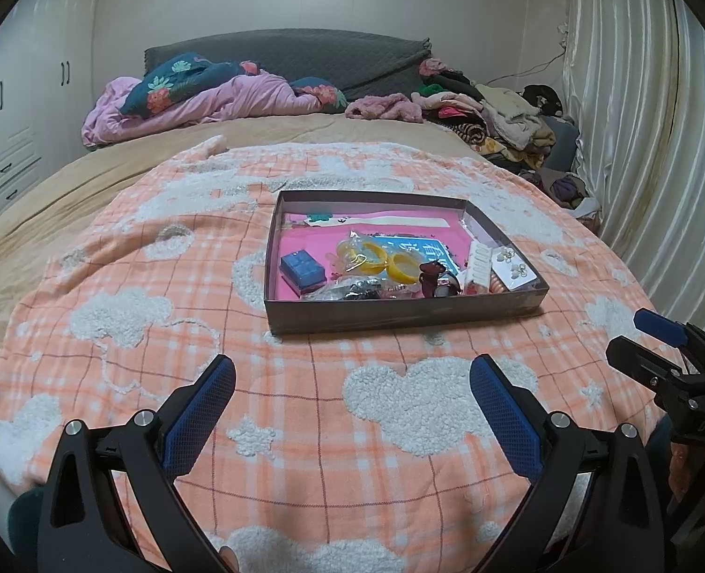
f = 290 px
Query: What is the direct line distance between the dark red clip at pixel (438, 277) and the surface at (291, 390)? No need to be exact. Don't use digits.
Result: One hundred sixty-one millimetres.
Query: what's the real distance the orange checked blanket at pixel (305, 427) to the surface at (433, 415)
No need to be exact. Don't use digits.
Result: Ninety-eight millimetres.
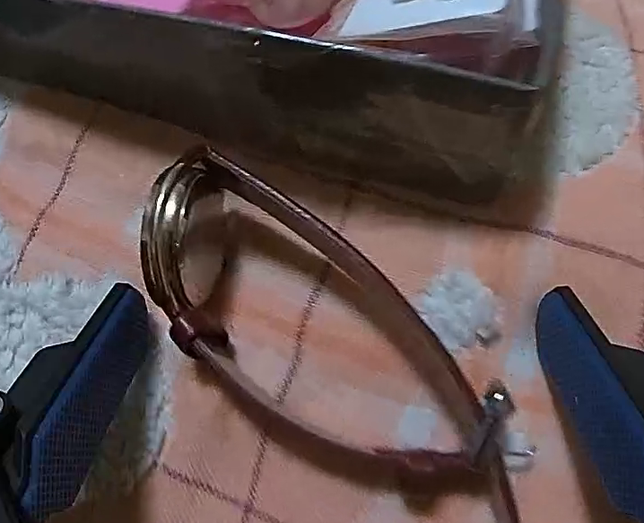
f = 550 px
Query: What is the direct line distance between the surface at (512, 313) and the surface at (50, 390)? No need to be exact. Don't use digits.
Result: Ninety-two millimetres.
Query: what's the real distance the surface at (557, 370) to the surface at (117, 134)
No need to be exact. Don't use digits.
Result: One hundred twenty-four millimetres.
